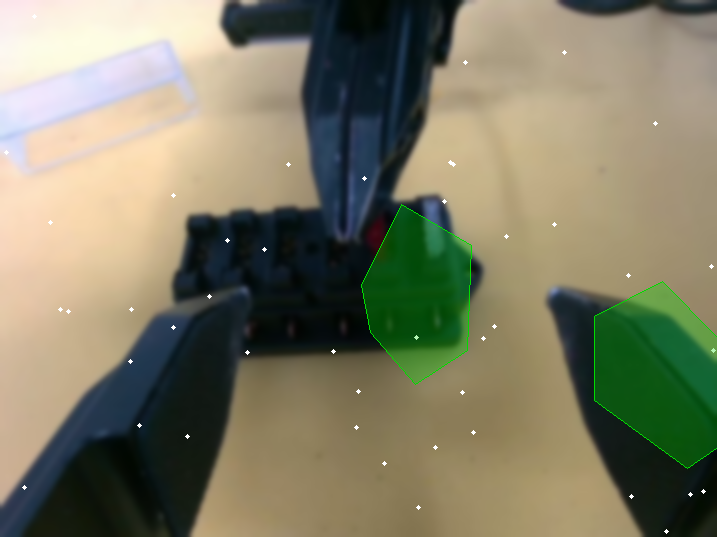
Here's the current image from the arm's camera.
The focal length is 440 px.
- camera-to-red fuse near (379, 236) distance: 13.9cm
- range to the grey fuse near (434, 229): 13.7cm
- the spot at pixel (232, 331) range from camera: 9.2cm
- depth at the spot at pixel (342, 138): 11.2cm
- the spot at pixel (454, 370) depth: 14.3cm
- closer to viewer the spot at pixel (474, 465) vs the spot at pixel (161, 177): The spot at pixel (474, 465)
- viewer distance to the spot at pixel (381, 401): 14.1cm
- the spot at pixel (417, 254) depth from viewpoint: 13.7cm
